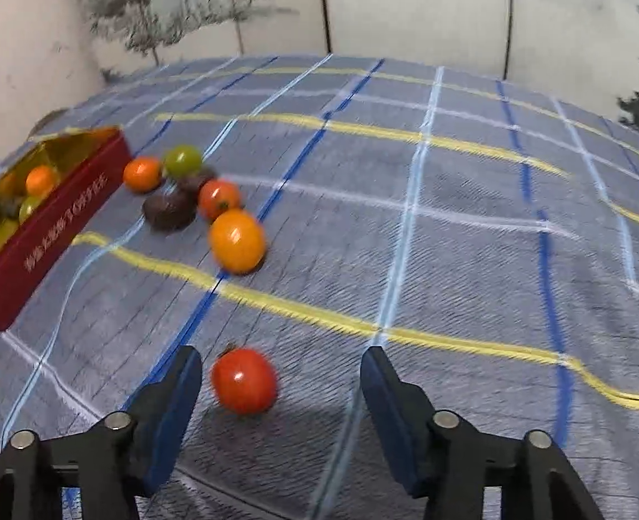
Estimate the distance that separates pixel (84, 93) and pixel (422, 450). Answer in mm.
2162mm
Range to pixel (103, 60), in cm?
137.3cm
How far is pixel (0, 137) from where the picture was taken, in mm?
1057mm
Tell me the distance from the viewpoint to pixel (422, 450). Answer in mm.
68mm
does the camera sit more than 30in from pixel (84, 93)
yes
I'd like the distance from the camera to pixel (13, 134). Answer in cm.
112.4cm
